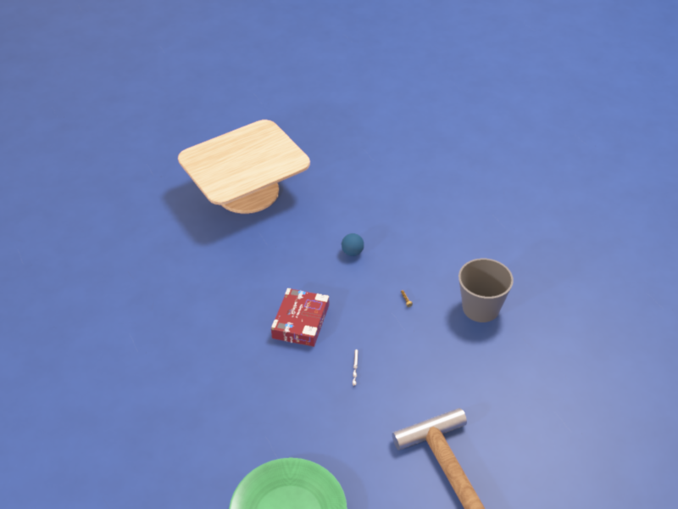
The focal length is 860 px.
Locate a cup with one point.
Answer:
(484, 284)

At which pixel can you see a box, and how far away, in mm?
(300, 317), 1403 mm

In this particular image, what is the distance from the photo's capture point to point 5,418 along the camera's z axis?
4.287ft

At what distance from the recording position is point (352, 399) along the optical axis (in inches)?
52.02

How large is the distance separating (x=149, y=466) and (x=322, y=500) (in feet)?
0.851

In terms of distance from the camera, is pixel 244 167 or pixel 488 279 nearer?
pixel 488 279

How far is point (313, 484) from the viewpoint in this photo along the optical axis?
3.971 ft

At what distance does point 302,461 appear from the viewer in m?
1.224

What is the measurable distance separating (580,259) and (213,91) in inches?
34.66

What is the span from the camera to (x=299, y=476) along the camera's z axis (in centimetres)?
121.9

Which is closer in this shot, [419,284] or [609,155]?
[419,284]

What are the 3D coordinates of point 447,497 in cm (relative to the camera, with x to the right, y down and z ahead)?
(15.3, 34.1, 120.4)

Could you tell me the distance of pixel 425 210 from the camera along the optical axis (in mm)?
1614

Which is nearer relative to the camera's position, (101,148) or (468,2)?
(101,148)

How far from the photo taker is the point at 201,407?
1.315m

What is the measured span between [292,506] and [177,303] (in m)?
0.435

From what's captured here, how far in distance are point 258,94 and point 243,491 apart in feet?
3.173

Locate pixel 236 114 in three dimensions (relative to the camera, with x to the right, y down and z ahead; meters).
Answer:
(-0.218, -0.298, 1.831)

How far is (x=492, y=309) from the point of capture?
1.391m
